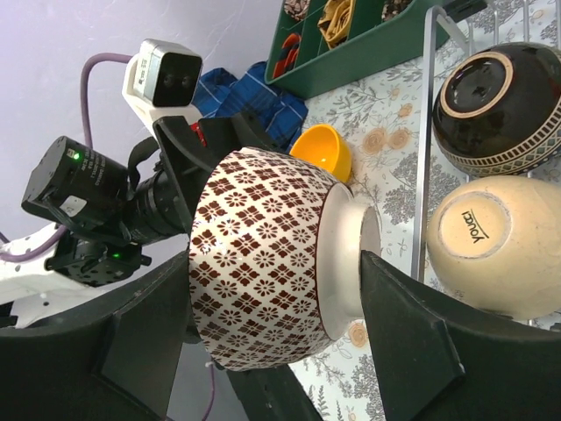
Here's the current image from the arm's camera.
Find the depth of the dish rack seen at <436, 17>. (in metres)
0.331 m
Is the white lattice-patterned bowl seen at <277, 241>'s width under 0.1 m? Answer yes or no.
yes
The orange-yellow bowl seen at <320, 146> or the dark brown bowl seen at <497, 105>, which one's closer?
the dark brown bowl
